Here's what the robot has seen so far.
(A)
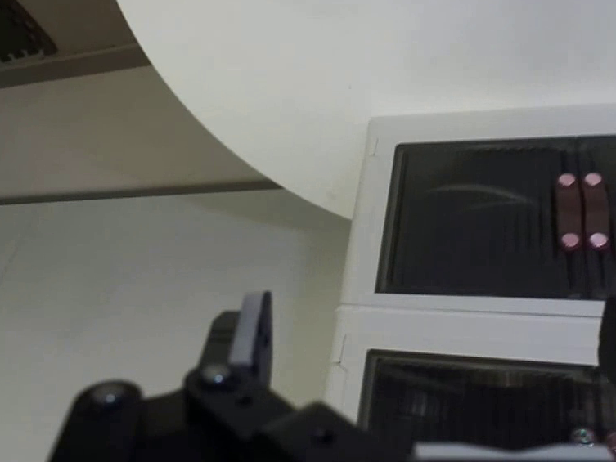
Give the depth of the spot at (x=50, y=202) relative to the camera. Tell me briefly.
The camera is 141.9 centimetres from the spot at (x=50, y=202).
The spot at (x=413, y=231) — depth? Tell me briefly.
Roughly 64.2 centimetres from the viewpoint.
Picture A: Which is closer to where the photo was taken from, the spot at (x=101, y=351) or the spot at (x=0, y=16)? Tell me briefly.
The nearer one is the spot at (x=101, y=351).
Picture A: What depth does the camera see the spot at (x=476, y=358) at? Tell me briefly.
Close to 54.1 centimetres.
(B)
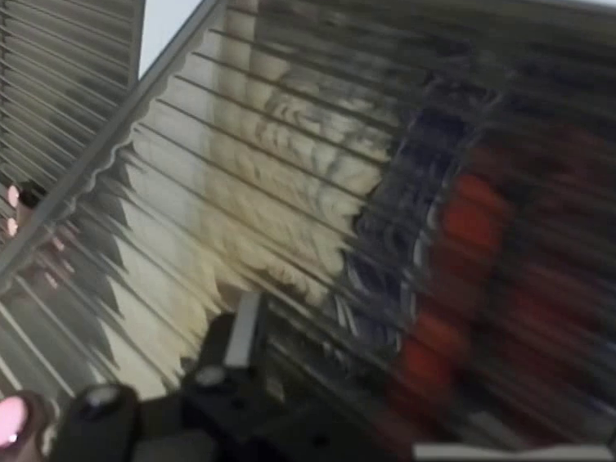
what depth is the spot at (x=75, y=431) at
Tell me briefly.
About 9.8 centimetres from the camera.
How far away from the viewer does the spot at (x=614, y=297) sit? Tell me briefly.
Close to 15.3 centimetres.
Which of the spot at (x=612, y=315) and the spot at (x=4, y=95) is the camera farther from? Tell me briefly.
The spot at (x=4, y=95) is more distant.
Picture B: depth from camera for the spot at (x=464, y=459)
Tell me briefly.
The depth is 9.7 centimetres.
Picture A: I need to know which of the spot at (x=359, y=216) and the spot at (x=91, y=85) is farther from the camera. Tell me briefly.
Probably the spot at (x=91, y=85).
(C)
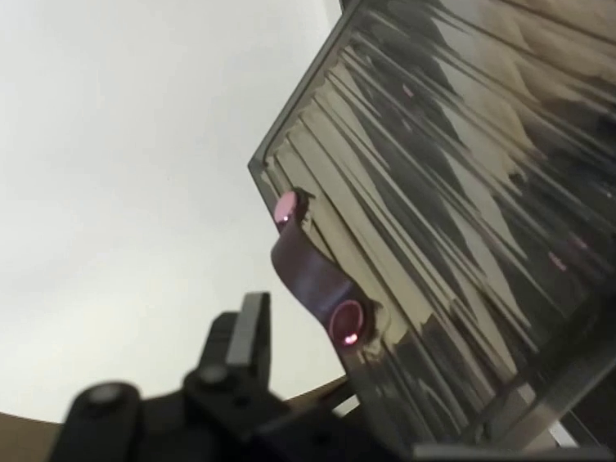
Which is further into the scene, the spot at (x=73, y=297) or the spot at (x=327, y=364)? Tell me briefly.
The more distant is the spot at (x=327, y=364).
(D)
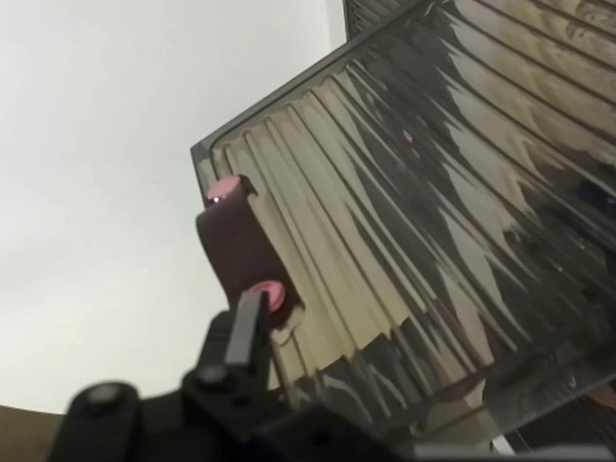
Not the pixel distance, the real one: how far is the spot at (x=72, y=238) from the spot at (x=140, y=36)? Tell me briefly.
It comes to 24.5 centimetres.
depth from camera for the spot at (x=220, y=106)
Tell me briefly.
63.9 centimetres or so.
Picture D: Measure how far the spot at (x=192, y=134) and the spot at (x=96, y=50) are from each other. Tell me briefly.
approx 12.7 centimetres
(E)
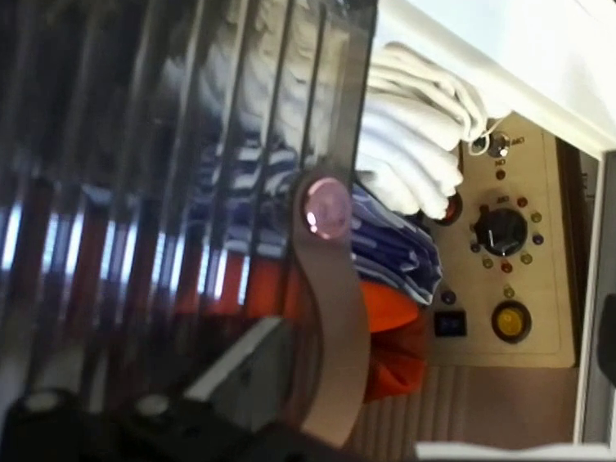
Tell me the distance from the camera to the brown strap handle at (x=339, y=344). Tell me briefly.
About 15.5 centimetres from the camera.
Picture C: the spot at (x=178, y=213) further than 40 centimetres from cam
Yes
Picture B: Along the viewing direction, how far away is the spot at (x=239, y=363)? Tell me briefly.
That's 12.2 centimetres.
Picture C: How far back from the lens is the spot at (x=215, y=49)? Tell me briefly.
Somewhere near 60.0 centimetres.
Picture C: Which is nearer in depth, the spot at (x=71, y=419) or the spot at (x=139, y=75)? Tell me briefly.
The spot at (x=71, y=419) is closest.
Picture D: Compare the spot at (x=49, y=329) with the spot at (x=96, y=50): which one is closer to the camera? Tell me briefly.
The spot at (x=96, y=50) is in front.
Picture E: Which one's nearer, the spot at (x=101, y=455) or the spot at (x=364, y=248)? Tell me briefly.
The spot at (x=101, y=455) is closest.
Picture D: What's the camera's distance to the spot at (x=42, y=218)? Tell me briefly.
Maybe 65.7 centimetres.
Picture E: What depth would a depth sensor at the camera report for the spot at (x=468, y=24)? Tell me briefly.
The spot at (x=468, y=24) sits about 20.9 centimetres away.
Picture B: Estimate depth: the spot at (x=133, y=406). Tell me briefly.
The spot at (x=133, y=406) sits about 10.4 centimetres away.
